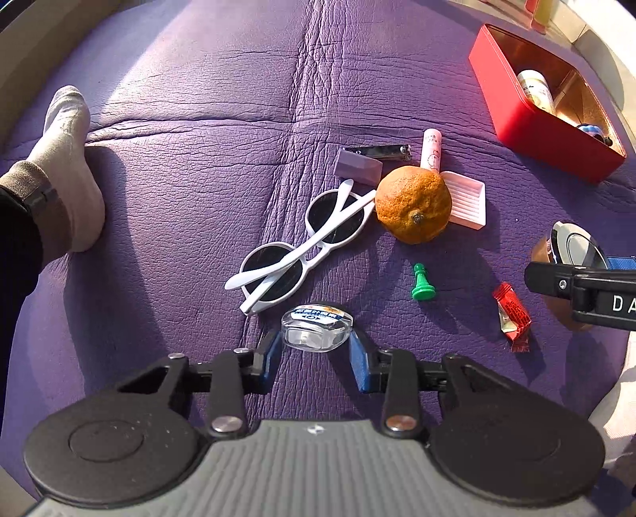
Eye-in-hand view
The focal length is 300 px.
| white sunglasses (x, y) | (302, 247) |
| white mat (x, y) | White mat not visible |
| est. distance the surface at (132, 149) to the purple mat at pixel (199, 159) (mm) | 91 |
